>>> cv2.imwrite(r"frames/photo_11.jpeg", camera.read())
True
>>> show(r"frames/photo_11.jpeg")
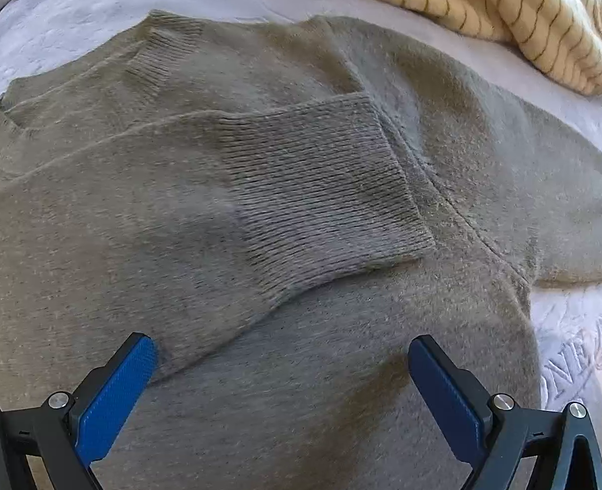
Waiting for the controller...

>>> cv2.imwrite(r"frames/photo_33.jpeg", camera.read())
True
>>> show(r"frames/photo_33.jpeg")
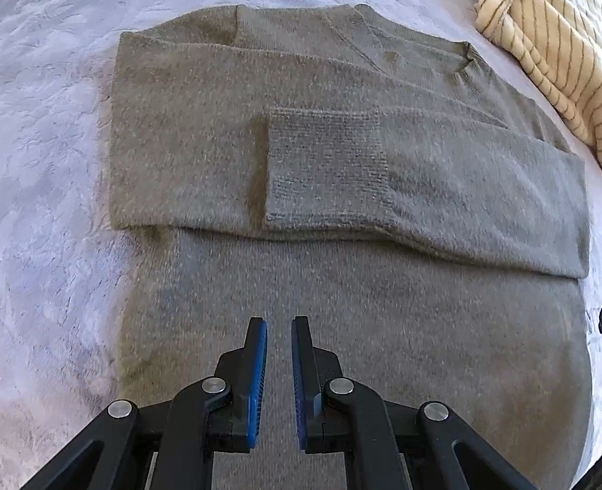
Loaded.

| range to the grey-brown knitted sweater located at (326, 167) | 179 mm |
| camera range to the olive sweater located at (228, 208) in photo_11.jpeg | 116 mm |
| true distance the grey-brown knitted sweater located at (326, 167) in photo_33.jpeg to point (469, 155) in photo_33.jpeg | 120 mm |
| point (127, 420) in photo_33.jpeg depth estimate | 56 mm |
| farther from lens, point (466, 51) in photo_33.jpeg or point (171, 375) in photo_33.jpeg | point (466, 51) in photo_33.jpeg |
